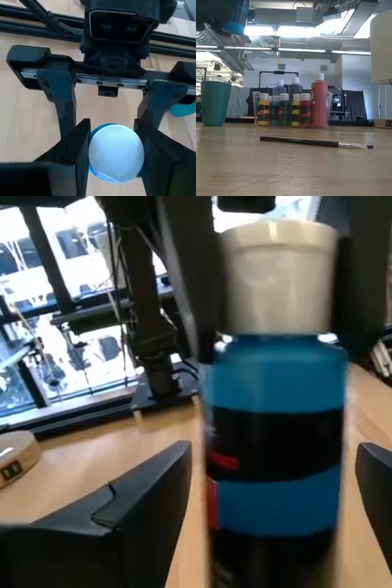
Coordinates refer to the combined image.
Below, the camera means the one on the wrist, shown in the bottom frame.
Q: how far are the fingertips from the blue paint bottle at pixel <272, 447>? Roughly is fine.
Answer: Around 0.04 metres.
